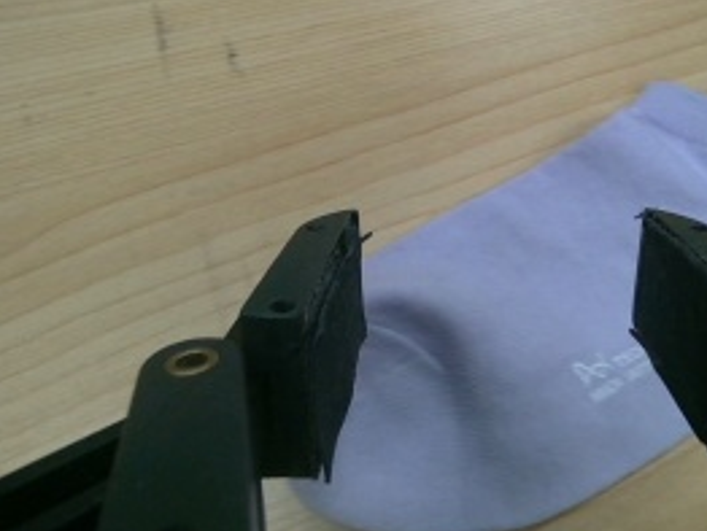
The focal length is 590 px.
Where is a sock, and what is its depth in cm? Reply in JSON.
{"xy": [514, 411], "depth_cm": 13.9}
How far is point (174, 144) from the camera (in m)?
0.176
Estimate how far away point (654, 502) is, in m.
0.139
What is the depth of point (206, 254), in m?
0.160
